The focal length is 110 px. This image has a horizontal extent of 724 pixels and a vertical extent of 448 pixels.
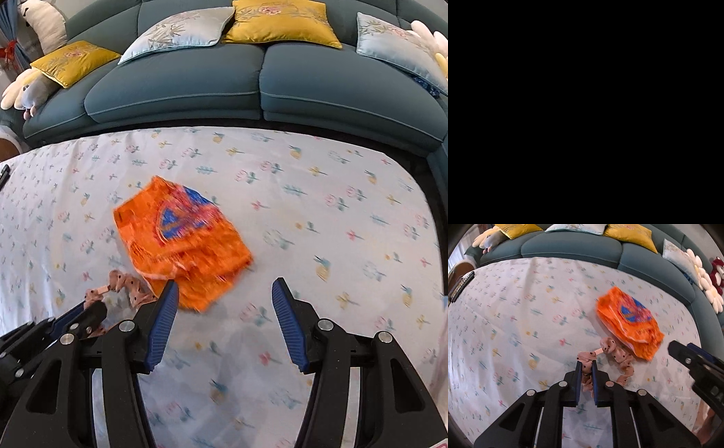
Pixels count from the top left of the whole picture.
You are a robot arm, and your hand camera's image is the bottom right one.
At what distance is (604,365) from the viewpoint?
0.447ft

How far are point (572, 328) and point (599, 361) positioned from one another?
0.061 m

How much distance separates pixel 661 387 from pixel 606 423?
105 millimetres

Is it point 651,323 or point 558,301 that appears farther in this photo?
point 558,301

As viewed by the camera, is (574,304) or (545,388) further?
(574,304)

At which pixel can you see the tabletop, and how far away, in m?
(517,310), 0.152 m

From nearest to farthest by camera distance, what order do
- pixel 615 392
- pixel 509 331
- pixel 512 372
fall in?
pixel 615 392 < pixel 512 372 < pixel 509 331

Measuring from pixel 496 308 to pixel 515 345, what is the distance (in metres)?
0.103

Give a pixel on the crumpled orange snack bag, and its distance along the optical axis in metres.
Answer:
(629,325), 0.141 metres

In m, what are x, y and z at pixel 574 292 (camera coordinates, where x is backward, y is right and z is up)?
(-0.182, -0.022, 0.080)

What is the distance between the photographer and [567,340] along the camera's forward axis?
0.144 meters

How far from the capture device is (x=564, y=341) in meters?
0.143

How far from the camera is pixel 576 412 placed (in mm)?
108

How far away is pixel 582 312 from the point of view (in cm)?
16.5

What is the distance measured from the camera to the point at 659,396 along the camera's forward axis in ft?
0.400

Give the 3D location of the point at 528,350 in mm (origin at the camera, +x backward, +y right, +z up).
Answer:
(-131, -80, -20)

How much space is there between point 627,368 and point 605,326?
0.229ft

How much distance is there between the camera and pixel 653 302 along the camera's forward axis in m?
0.201

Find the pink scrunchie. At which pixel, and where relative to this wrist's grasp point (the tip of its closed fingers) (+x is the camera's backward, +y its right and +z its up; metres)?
[613, 354], offset (-0.007, 0.036, 0.009)

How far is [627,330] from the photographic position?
5.24 inches
